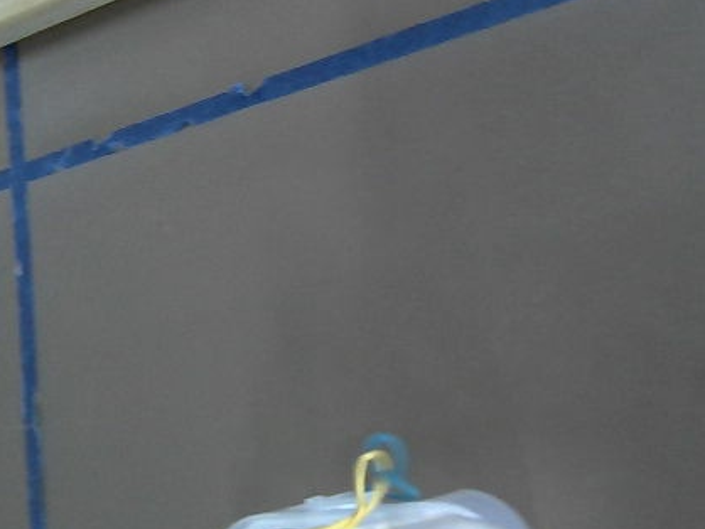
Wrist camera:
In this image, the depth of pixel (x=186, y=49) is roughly 13 inches.
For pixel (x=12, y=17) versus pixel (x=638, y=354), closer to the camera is pixel (x=638, y=354).
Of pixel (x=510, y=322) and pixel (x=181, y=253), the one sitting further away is pixel (x=181, y=253).
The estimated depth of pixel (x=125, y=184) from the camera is 13 inches.
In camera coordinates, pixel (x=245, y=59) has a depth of 13 inches.
